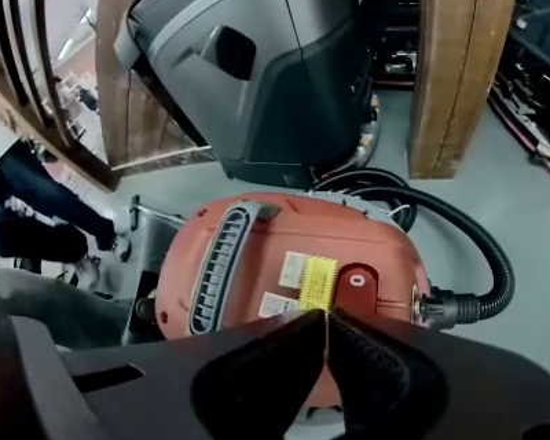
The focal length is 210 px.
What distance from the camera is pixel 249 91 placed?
435 millimetres

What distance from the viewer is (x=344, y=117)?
48.2 centimetres

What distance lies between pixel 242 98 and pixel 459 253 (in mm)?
736

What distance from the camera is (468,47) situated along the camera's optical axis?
200mm

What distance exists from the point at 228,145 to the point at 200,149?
0.401m

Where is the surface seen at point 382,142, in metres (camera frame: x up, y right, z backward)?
(0.315, 0.423, -0.724)

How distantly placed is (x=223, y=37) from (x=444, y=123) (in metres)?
0.534

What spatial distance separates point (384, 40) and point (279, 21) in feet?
2.482

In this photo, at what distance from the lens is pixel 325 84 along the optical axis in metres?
0.383

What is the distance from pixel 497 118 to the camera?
0.503m

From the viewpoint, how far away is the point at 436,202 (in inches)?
16.77

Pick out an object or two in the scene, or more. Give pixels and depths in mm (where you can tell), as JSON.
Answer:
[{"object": "black hose", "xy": [487, 250]}, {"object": "round red switch", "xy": [356, 281]}, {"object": "yellow label", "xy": [318, 281]}, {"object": "big grey machine", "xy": [260, 44], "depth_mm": 320}]

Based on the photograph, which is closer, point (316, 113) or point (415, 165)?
point (316, 113)

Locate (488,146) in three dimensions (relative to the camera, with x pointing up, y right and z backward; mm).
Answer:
(280, 798, -500)

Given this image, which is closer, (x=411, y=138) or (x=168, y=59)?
(x=168, y=59)

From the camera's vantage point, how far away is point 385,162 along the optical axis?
689mm

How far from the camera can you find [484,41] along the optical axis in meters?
0.173

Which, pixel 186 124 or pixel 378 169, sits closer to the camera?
pixel 378 169
